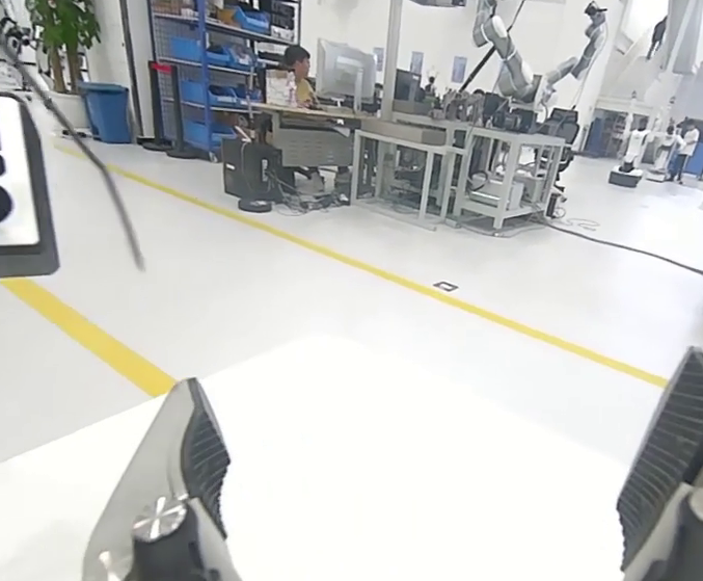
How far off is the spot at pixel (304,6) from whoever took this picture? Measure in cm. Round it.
588 centimetres
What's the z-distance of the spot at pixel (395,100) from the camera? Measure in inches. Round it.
179 inches
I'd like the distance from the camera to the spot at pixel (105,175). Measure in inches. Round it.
159 inches
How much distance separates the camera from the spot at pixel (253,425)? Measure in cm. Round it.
46 centimetres
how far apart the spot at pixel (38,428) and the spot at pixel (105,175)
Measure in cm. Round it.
301 centimetres
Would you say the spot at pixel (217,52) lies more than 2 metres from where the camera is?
yep
